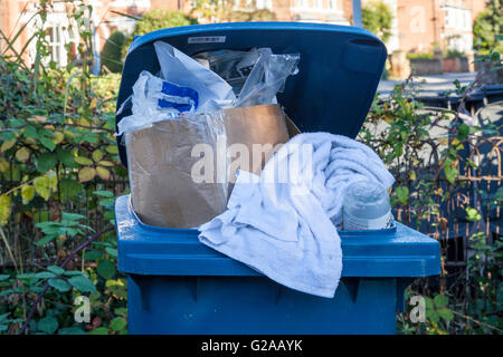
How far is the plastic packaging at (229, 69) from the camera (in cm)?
223.4
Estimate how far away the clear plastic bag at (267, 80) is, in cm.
212.3
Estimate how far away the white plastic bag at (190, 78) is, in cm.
205.9
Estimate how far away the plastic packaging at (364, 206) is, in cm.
180.9
